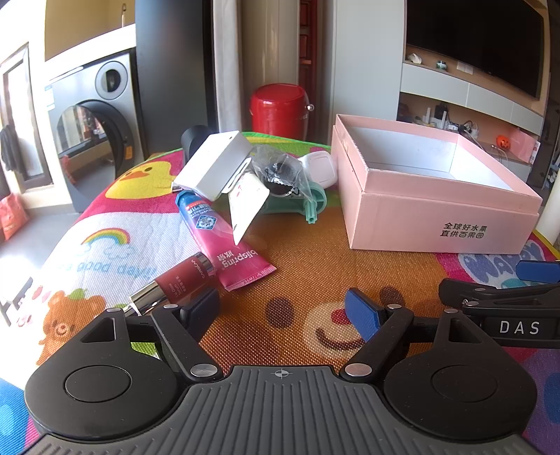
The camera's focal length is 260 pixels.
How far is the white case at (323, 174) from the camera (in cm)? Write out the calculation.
True size: about 4.1 cm
Edge pixels: (312, 152), (330, 186)
Size in the image = sqrt((330 - 312)^2 + (186 - 152)^2) = 38 px
Distance from the camera = focal length * true size / size in the image = 260 * 4.1 / 38 = 28.1 cm
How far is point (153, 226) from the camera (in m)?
0.223
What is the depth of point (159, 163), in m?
0.348
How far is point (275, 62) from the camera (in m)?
1.146
